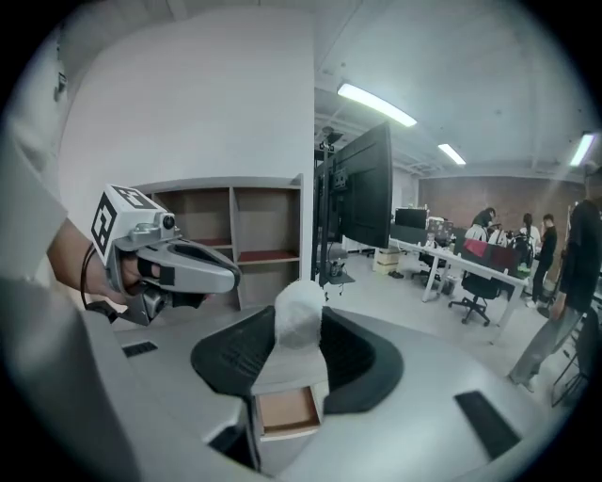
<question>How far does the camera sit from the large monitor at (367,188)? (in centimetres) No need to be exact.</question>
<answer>about 79 centimetres</answer>
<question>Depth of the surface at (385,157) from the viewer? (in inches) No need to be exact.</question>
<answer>about 25 inches</answer>
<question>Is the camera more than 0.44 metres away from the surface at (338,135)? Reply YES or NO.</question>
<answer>YES</answer>
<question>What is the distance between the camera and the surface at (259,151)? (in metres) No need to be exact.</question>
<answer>about 0.56 metres</answer>
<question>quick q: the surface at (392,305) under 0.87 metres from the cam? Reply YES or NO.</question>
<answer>NO</answer>
